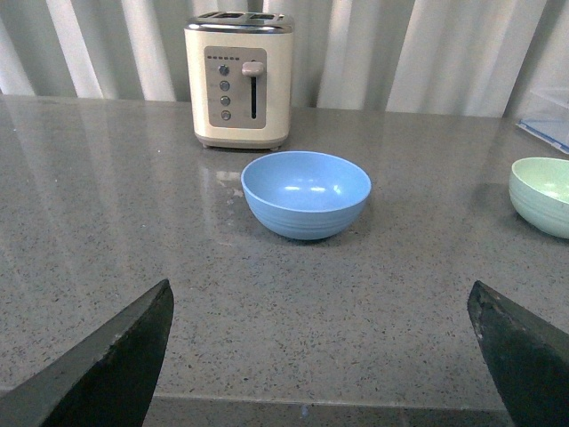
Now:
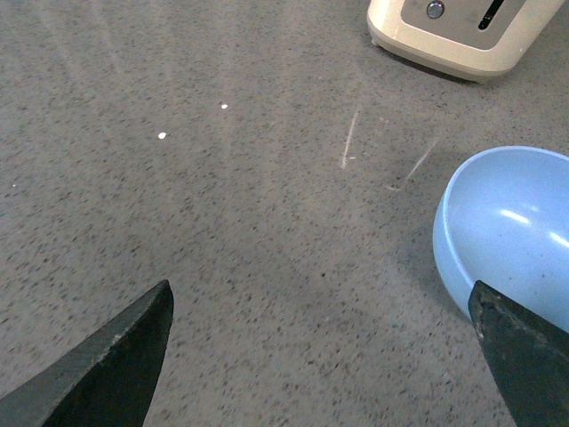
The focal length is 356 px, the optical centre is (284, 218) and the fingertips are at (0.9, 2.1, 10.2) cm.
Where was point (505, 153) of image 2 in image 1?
[268, 158]
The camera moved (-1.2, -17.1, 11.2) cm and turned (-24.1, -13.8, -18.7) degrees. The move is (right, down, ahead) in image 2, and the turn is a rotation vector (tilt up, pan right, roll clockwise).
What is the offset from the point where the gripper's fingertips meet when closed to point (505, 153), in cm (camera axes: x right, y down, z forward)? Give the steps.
Same point in image 1: (268, 158)
Lens distortion: small
Without the rotation = (268, 158) rotated by (24.1, 13.8, 18.7) degrees = (413, -8)
Shift in y = -8 - 153 = -161 px
Pixels from centre = -8 - 218 = -226 px
Depth = (focal length · move down - pixels from centre · move ahead) / shift = (356 · (-17.1) - (-226) · 11.2) / (-161) = (-6087.6 - (-2531.2)) / (-161) = -3556.4 / (-161) = 22.1 cm
Right of the camera ≈ 13.9 cm
Down from the camera ≈ -4.1 cm
From the fingertips = (right, down, depth) - fingertips = (13.9, -4.1, 22.1) - (0.9, 2.1, 10.2) = (13.0, -6.2, 11.9) cm
Would the fingertips close on that exact spot? no
